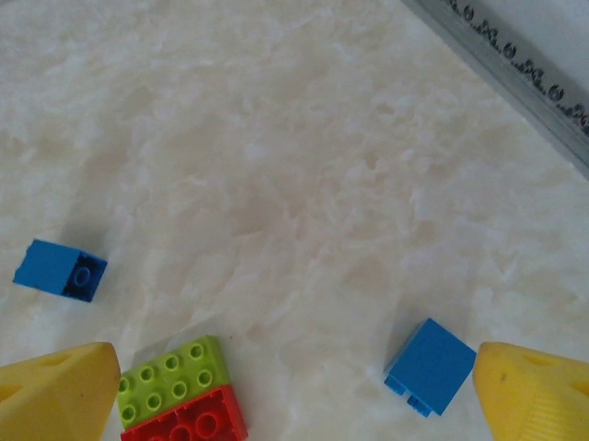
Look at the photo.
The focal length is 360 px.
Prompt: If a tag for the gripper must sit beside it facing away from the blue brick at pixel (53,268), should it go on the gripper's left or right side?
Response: right

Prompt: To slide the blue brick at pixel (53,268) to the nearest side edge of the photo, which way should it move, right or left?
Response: left

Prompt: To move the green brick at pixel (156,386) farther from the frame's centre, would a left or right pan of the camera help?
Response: right

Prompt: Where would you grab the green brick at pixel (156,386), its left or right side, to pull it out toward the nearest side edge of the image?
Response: left

